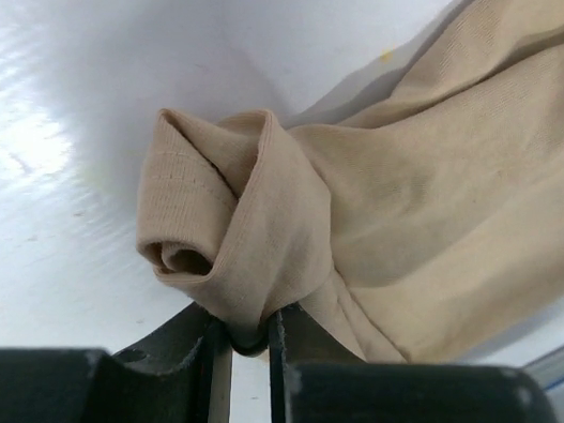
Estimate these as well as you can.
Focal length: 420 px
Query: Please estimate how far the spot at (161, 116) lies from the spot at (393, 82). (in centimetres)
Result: 7.0cm.
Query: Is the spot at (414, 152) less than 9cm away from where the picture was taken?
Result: No.
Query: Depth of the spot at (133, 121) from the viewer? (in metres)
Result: 0.110m.
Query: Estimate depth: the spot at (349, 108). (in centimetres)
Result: 13.0cm.
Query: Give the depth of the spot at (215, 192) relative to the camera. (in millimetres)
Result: 113mm.
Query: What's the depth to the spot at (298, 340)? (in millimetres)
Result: 84mm.
